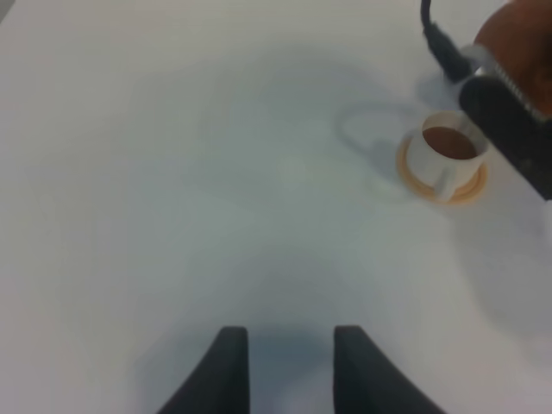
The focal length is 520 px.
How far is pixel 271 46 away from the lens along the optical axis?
50.0cm

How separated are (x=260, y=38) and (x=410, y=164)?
0.197 meters

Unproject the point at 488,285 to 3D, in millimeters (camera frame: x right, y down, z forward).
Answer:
(153, 58, 380)

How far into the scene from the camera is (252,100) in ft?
1.516

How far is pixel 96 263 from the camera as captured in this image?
0.385 meters

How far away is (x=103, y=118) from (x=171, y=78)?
0.071 metres

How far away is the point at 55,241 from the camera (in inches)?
15.45

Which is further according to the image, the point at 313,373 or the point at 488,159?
the point at 488,159

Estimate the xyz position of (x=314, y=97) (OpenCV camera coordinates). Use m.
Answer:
(0.035, -0.095, 0.467)

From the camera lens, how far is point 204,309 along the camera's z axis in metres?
0.367

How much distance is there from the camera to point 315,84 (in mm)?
475

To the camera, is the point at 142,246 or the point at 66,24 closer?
the point at 142,246

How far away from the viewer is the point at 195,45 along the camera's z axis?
497mm

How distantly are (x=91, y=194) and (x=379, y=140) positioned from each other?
239 millimetres

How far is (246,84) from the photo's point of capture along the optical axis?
471 millimetres

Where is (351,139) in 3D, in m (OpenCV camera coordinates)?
(0.065, -0.055, 0.444)

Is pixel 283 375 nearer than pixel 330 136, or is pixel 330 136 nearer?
pixel 283 375

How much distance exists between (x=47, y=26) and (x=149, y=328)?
32.5cm

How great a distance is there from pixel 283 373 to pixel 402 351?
0.082 m

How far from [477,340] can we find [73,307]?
0.279 metres

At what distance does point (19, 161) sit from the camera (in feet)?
1.397
